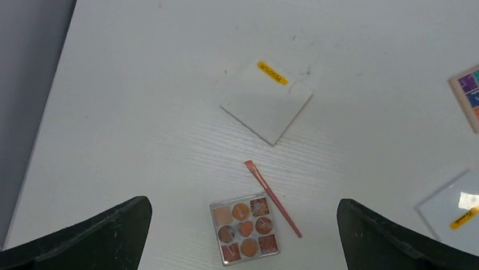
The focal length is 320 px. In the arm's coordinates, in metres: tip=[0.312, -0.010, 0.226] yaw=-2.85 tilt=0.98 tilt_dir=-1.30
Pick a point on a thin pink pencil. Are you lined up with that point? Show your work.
Thin pink pencil: at (274, 198)
Where the gripper would land if lowered straight down: (247, 201)
Error right in the picture ≈ 0.029 m
Error up in the picture ≈ 0.003 m
Picture right, in the arm's axes = (cos(yaw), sin(yaw)) = (cos(-2.85), sin(-2.85)) = (-0.958, -0.287)
Picture up, in the arm's axes = (-sin(yaw), cos(yaw)) = (0.287, -0.958)
Move = error right · picture right + error up · picture up = 0.029 · (-0.958, -0.287) + 0.003 · (0.287, -0.958) = (-0.027, -0.011) m
New position = tip + move = (0.312, -0.010) + (-0.027, -0.011) = (0.285, -0.021) m
Distance to move = √((-0.027)² + (-0.011)²) = 0.029 m
Lined up (within 0.02 m)? 0.029 ≥ 0.02, so no
